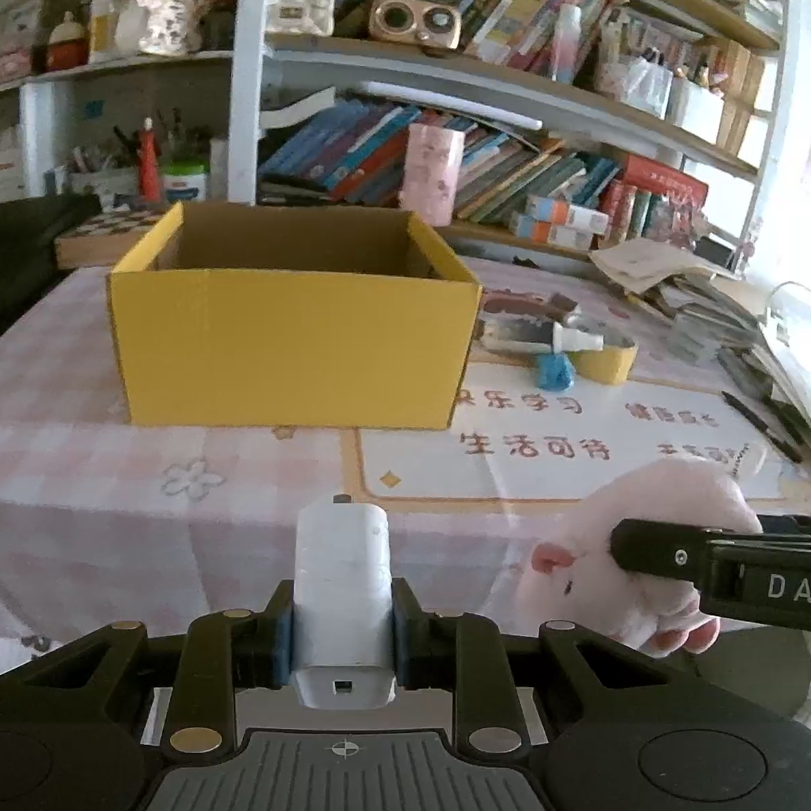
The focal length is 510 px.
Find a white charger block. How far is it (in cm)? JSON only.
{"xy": [342, 598], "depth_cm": 11.8}
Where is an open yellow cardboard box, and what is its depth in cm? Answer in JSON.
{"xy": [291, 338], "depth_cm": 31.2}
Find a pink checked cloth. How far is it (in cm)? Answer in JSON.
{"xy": [72, 475], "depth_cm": 30.0}
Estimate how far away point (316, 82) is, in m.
0.765
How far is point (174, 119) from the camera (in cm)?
76.3
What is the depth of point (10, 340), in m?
0.429
